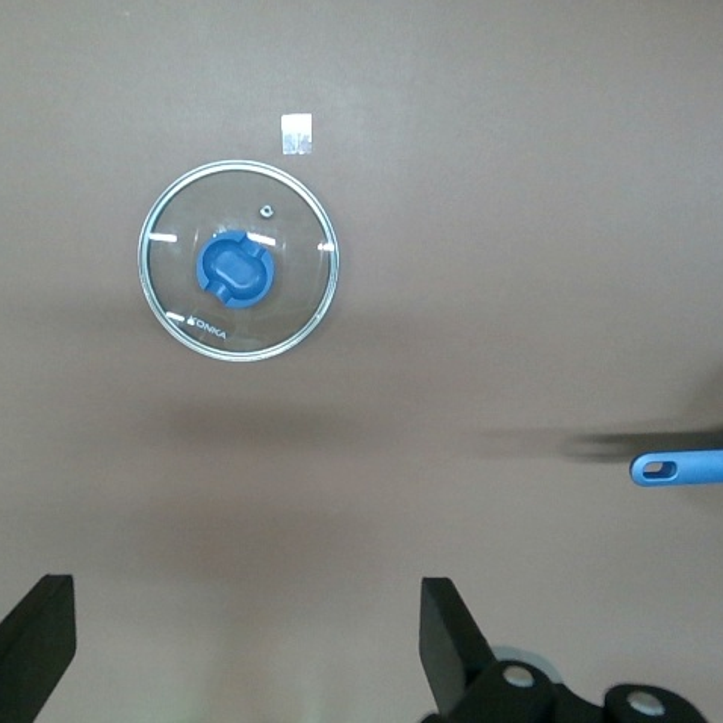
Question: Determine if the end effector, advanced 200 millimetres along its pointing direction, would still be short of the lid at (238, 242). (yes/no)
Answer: yes

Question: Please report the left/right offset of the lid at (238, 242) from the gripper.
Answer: Approximately 1.1 inches to the left.

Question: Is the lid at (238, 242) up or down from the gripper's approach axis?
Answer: It's up.

